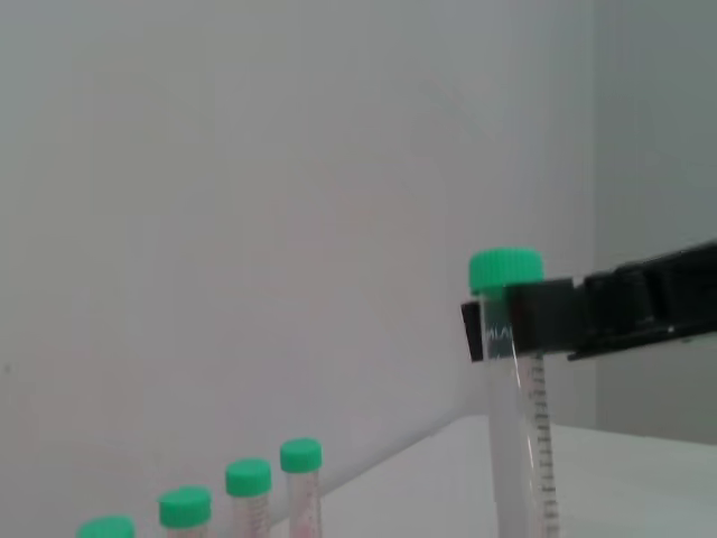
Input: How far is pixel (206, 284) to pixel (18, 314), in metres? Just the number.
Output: 0.127
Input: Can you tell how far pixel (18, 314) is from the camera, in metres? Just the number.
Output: 0.369
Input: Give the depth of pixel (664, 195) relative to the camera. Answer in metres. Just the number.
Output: 0.959
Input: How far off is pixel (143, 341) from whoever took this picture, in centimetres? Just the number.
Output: 42.9
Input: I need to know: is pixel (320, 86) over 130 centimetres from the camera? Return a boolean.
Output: false
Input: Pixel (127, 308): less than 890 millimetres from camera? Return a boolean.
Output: true
